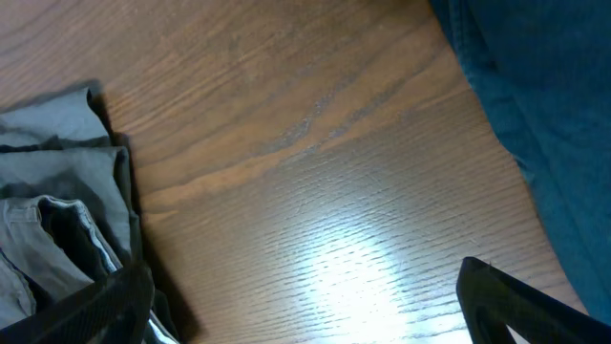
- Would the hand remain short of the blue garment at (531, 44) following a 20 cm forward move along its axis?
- no
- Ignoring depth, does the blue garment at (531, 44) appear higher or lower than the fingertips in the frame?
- higher
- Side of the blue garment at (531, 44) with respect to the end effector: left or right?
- right
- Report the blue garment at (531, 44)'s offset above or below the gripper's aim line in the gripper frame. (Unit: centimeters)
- 6.4 cm up
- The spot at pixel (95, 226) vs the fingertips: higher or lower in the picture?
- higher
